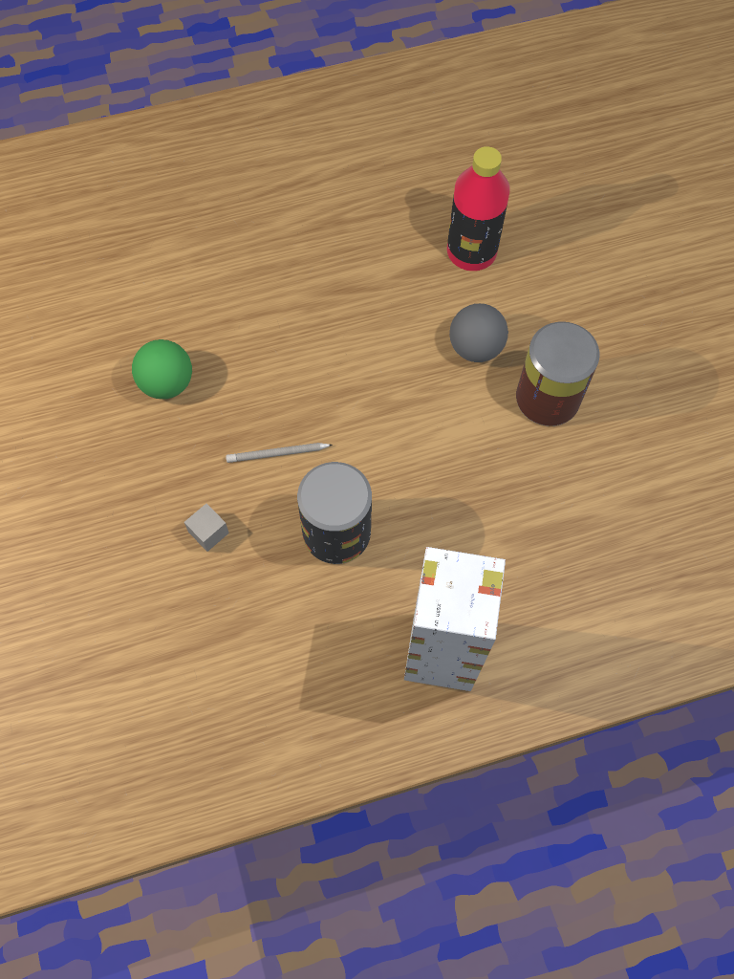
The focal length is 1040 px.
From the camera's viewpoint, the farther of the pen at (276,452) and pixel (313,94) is pixel (313,94).
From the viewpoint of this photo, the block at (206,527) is 43.3 in away.
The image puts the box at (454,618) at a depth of 34.5 in.
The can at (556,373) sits 42.6 in from the camera.
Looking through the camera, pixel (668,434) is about 46.4 in away.
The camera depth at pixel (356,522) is 40.2 in.
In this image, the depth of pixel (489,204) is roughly 45.3 in.
